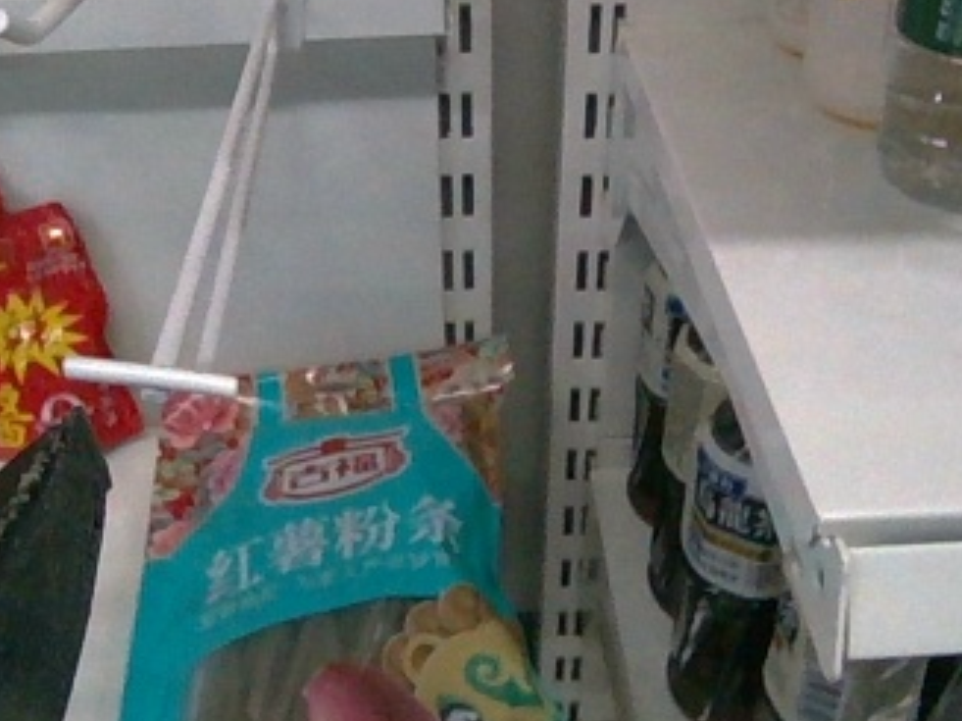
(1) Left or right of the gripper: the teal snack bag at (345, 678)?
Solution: Left
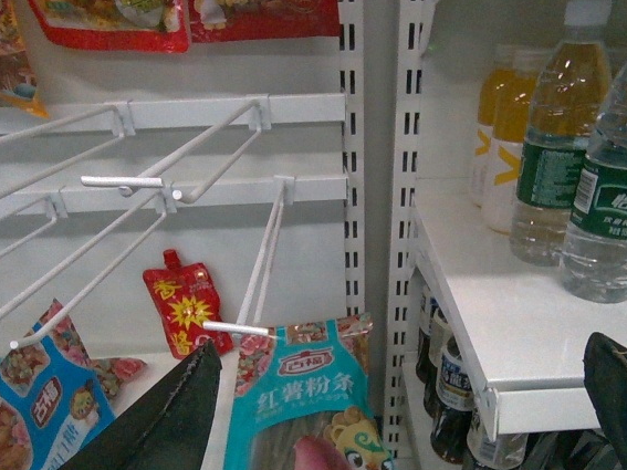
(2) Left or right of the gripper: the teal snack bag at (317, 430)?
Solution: Left
